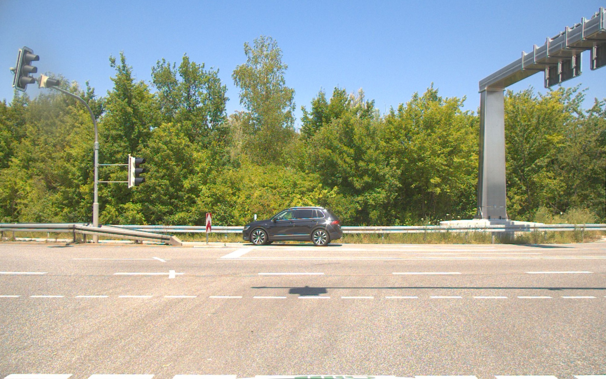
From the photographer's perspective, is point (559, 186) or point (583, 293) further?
point (559, 186)

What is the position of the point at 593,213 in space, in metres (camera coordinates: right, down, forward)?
(17.71, 1.60, 31.55)

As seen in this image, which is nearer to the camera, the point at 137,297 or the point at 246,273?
the point at 137,297

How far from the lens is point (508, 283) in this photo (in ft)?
30.9

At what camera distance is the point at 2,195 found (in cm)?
3469

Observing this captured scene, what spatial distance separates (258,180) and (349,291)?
22.6m

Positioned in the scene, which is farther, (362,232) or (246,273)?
(362,232)

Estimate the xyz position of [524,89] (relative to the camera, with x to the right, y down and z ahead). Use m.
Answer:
(16.33, -6.96, 38.42)

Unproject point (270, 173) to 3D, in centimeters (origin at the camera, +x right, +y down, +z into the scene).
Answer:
(-250, -80, 3415)

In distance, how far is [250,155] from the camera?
40.5 m

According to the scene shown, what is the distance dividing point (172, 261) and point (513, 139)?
24.2 meters

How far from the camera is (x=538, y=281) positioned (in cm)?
963

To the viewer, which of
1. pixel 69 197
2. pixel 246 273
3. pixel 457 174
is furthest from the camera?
pixel 457 174

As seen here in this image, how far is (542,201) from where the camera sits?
104ft

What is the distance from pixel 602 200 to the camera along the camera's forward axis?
3189 centimetres

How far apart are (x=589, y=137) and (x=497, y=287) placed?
28930 mm

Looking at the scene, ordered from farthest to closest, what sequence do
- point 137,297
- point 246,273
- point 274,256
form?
point 274,256 → point 246,273 → point 137,297

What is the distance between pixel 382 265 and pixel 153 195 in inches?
725

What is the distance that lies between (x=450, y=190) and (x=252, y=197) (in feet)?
36.5

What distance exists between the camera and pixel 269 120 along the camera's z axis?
36.3 m

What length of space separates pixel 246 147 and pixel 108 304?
33.4 m

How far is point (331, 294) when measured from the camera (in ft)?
27.4

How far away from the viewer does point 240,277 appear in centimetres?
1014
